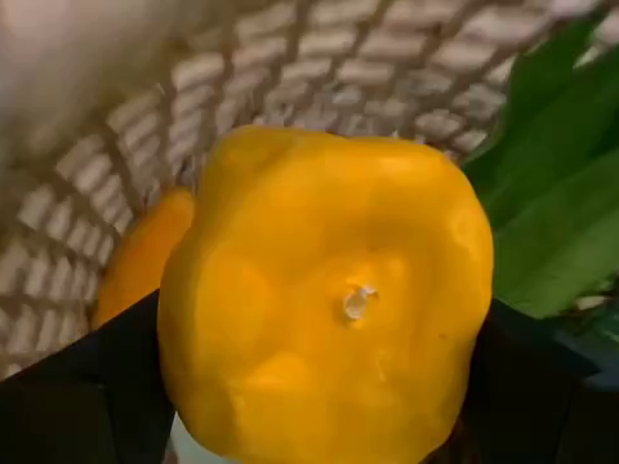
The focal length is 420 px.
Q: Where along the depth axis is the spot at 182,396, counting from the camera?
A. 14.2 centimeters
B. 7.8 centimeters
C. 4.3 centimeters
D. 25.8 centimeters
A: B. 7.8 centimeters
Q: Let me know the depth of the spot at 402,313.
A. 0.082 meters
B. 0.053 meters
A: A. 0.082 meters
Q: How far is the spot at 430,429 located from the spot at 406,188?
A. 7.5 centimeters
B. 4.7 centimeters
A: B. 4.7 centimeters
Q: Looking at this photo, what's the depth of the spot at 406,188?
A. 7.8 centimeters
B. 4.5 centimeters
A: A. 7.8 centimeters
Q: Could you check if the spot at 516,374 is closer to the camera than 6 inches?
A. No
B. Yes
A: B. Yes
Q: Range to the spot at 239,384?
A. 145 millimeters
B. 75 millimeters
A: B. 75 millimeters
